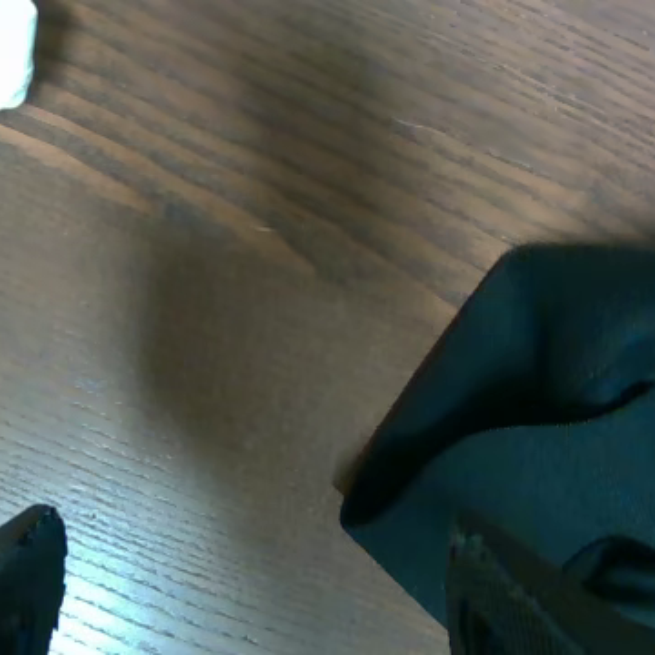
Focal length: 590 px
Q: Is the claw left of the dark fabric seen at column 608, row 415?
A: Yes.
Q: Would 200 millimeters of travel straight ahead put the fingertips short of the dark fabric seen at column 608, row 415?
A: No.
